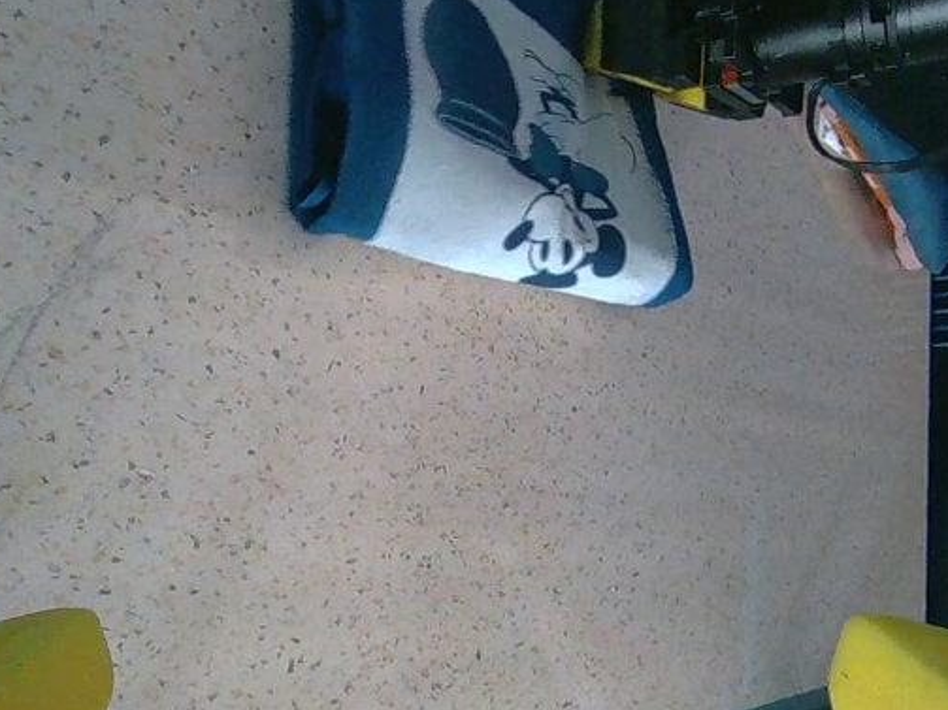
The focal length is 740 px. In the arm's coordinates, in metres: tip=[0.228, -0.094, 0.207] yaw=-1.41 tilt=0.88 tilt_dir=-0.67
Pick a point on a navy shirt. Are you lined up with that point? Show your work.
Navy shirt: pixel (496, 138)
Spot straight below the gripper: (78, 516)
Gap right in the picture ~ 0.140 m
Gap up in the picture ~ 0.149 m
Picture right, in the arm's axes = (cos(yaw), sin(yaw)) = (cos(-1.41), sin(-1.41)) = (0.160, -0.987)
Picture up, in the arm's axes = (-sin(yaw), cos(yaw)) = (0.987, 0.160)
Move = gap right * picture right + gap up * picture up = 0.140 * (0.160, -0.987) + 0.149 * (0.987, 0.160) = (0.169, -0.114) m
Goal = tip + move = (0.228, -0.094) + (0.169, -0.114) = (0.397, -0.208) m
Distance to move = sqrt(0.169**2 + (-0.114)**2) = 0.204 m
Lined up (within 0.02 m)? 0.204 >= 0.02, so no
